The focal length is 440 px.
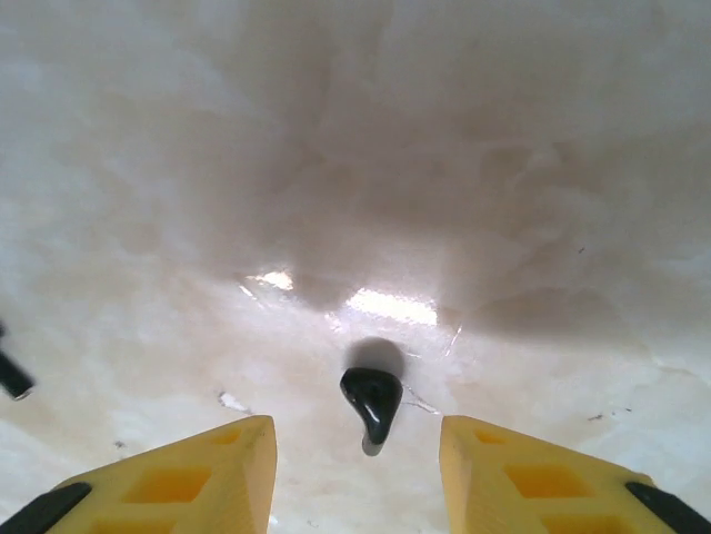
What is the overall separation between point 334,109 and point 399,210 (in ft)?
0.084

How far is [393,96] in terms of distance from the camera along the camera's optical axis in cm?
8.8

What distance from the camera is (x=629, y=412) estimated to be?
4.48 inches

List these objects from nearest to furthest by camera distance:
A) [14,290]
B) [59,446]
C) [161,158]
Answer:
[161,158] < [14,290] < [59,446]

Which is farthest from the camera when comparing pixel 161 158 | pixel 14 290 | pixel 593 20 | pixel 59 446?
pixel 59 446

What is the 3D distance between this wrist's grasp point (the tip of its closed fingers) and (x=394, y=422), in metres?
0.036

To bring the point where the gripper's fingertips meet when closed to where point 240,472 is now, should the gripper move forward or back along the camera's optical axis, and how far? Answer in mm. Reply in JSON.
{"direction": "back", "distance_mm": 25}

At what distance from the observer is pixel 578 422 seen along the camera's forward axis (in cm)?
11.8

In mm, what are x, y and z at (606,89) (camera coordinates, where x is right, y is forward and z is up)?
(47, 82, 34)

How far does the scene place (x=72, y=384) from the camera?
14.0 cm

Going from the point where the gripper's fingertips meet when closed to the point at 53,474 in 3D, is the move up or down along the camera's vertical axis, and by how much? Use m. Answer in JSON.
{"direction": "down", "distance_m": 0.041}

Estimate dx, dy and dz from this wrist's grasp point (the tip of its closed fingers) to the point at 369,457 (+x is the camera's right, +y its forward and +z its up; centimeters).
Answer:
(0.4, 4.2, -2.2)

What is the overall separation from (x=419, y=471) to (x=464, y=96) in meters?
0.108

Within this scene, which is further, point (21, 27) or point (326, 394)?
point (326, 394)

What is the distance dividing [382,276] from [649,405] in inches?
3.05

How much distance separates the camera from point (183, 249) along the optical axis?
111 millimetres

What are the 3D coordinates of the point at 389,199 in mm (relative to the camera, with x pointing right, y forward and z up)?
(7, 97, 16)

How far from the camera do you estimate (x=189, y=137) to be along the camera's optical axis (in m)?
0.097

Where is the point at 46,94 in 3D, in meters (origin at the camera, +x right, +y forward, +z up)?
(-0.070, 0.097, 0.040)

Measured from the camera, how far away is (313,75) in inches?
3.46

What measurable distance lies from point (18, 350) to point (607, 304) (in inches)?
6.68

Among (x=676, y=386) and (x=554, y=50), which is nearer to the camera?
(x=554, y=50)

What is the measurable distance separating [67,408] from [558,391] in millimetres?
154

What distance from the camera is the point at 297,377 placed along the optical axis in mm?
125

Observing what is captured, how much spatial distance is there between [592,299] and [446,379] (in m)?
0.042

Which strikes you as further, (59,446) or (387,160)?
(59,446)

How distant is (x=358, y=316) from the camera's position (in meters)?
0.112
